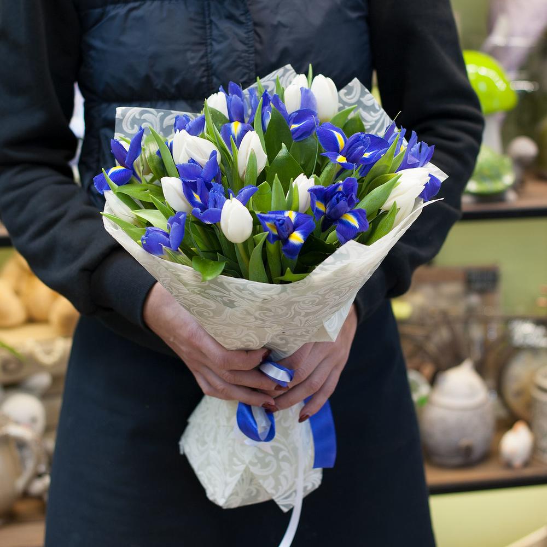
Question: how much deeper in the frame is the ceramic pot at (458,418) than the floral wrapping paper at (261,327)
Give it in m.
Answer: 1.08 m.

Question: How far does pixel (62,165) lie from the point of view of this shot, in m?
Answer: 1.41 m.

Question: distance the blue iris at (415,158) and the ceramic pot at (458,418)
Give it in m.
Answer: 1.17 m.

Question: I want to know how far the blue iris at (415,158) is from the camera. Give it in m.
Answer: 1.11 m.

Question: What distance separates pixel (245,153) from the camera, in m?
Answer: 1.05 m.

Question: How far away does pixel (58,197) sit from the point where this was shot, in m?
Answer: 1.32 m.

